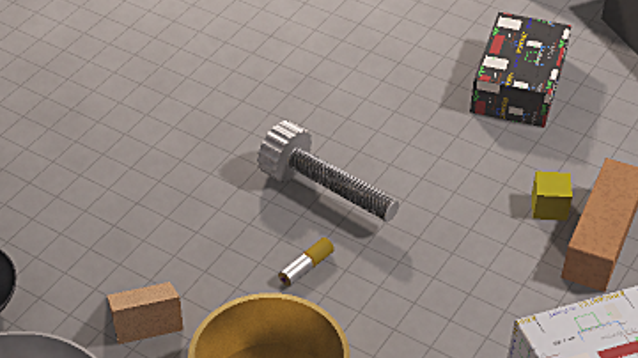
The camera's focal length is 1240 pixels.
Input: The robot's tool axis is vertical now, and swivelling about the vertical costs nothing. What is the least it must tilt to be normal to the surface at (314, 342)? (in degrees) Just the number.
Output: 81
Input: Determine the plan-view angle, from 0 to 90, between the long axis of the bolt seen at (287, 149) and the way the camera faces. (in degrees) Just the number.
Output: 52
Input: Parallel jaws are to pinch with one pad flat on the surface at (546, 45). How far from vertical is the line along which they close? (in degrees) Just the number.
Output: 0
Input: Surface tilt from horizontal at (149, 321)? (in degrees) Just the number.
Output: 90
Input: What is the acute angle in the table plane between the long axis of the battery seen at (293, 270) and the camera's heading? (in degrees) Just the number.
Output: 42
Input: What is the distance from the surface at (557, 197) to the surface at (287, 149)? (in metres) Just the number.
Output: 0.220
